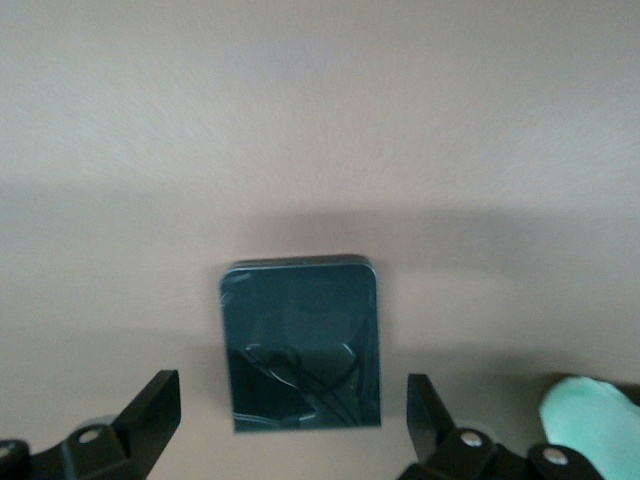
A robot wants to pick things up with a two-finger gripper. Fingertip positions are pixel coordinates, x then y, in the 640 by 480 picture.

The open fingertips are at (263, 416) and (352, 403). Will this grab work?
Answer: No

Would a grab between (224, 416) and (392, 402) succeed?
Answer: Yes

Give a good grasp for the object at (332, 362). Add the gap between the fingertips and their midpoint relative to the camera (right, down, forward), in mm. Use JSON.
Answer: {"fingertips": [[213, 348], [392, 339]], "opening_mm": 90, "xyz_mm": [-10, 52, 195]}

